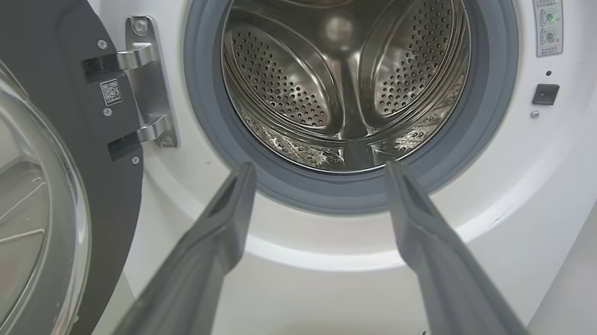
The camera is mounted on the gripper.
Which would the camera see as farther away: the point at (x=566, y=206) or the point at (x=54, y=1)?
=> The point at (x=566, y=206)
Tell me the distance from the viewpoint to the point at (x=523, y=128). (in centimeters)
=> 34.0 centimeters
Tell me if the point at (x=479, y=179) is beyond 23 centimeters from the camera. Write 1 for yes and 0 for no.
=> 1
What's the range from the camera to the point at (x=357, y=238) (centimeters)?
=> 44.6 centimeters
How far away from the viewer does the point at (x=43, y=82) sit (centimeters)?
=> 24.9 centimeters
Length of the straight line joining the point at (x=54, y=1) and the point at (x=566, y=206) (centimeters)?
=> 53.5 centimeters
